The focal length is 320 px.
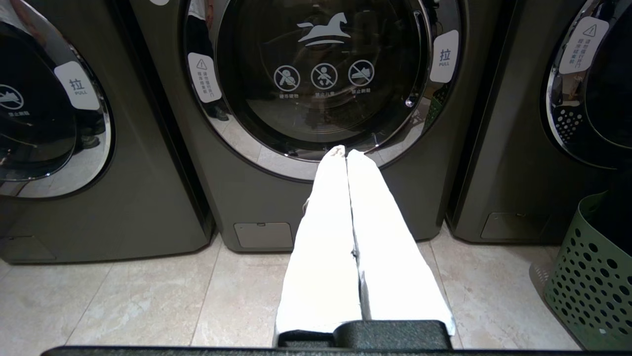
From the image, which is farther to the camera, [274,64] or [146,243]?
[146,243]

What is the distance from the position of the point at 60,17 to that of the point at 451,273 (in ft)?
3.507

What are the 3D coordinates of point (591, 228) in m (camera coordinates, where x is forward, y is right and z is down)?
(0.629, 0.540, 0.091)

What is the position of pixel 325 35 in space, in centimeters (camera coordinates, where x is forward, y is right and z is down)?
(60.6, 1.7, -27.4)

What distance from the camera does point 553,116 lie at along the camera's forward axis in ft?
2.247

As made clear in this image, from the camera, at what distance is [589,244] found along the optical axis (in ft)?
2.101

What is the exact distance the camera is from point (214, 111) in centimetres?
68.3

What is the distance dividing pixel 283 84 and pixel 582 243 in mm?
695

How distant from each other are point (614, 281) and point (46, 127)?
121.7 cm

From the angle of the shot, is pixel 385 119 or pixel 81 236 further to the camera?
pixel 81 236

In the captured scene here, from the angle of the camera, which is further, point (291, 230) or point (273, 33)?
point (291, 230)

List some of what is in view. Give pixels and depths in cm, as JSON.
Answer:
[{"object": "basket", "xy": [587, 277], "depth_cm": 66.8}]

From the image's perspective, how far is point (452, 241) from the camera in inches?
39.50

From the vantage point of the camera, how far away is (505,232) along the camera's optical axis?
0.937 metres

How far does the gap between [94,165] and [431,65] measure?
0.799 metres

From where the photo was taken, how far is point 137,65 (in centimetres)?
66.7

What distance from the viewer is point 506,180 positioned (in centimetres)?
81.3

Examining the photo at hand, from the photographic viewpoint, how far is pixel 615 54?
0.605 m
